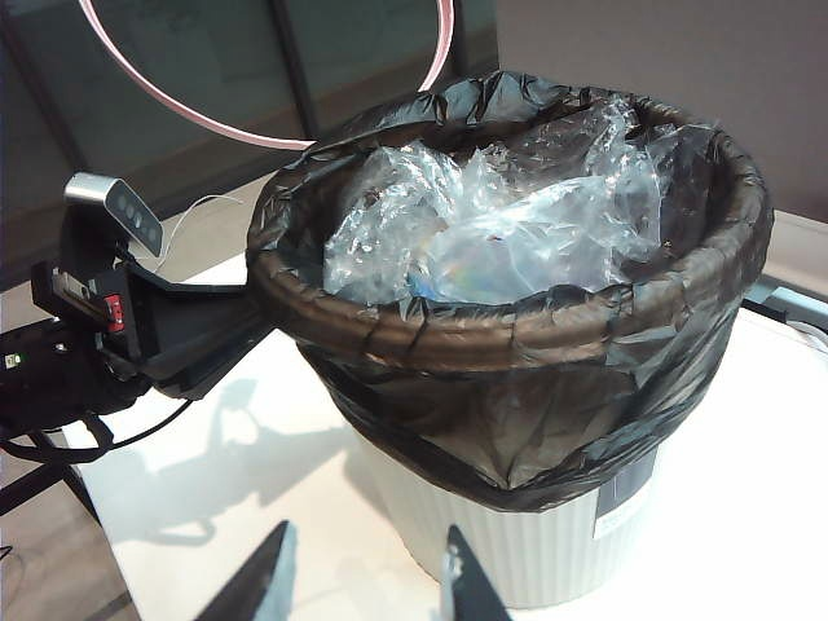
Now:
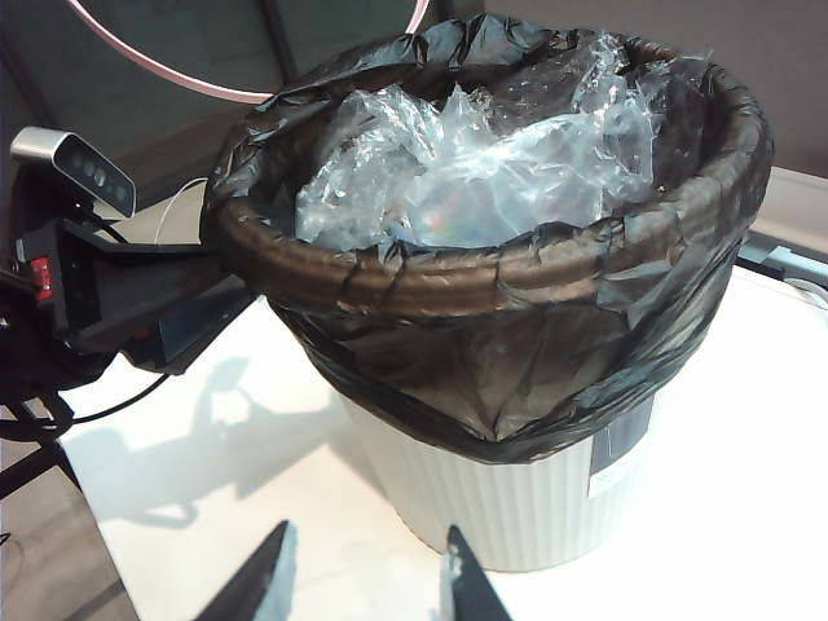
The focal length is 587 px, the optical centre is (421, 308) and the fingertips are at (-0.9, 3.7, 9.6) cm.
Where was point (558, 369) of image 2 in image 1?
[569, 421]
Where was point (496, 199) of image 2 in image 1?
[512, 259]
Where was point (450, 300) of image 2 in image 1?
[469, 357]
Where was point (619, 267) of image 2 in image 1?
[627, 331]
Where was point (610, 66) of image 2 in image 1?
[620, 131]
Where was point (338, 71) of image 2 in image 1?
[362, 130]
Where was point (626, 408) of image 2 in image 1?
[633, 460]
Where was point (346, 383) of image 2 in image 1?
[367, 425]
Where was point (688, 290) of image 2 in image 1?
[693, 352]
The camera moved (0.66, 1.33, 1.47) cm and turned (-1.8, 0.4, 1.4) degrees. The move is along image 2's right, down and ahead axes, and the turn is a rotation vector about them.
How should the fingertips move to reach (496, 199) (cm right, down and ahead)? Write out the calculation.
Same point in image 1: (512, 259)
Lens distortion: small
Without the rotation = (512, 259) rotated by (1.8, -0.4, -1.4) degrees = (507, 238)
Shift in y = 238 - 199 = 39 px
Pixels from centre = 238 - 308 = -70 px
Depth = (focal length · move down - pixels from centre · move ahead) / shift = (587 · 1.33 - (-70) · 1.47) / 39 = (780.71 - (-102.9)) / 39 = 883.61 / 39 = 22.7 cm
Right of the camera = (x - centre x) · depth / focal length = (496 - 421) · 22.7 / 587 = 2.9 cm
Down from the camera = (y - centre y) · depth / focal length = (199 - 308) · 22.7 / 587 = -4.2 cm
From the fingertips = (right, down, depth) - fingertips = (2.9, -4.2, 22.7) - (-0.9, 3.7, 9.6) = (3.8, -7.9, 13.1) cm
Would closing now pinch that exact spot? no
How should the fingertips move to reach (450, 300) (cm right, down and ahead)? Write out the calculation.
Same point in image 1: (469, 357)
Lens distortion: small
Without the rotation = (469, 357) rotated by (1.8, -0.4, -1.4) degrees = (466, 337)
Shift in y = 337 - 300 = 37 px
Pixels from centre = 337 - 308 = 29 px
Depth = (focal length · move down - pixels from centre · move ahead) / shift = (587 · 1.33 - 29 · 1.47) / 37 = (780.71 - 42.63) / 37 = 738.08 / 37 = 19.9 cm
Right of the camera = (x - centre x) · depth / focal length = (450 - 421) · 19.9 / 587 = 1.0 cm
Down from the camera = (y - centre y) · depth / focal length = (300 - 308) · 19.9 / 587 = -0.3 cm
From the fingertips = (right, down, depth) - fingertips = (1.0, -0.3, 19.9) - (-0.9, 3.7, 9.6) = (1.9, -4.0, 10.3) cm
Would closing now pinch that exact spot? no
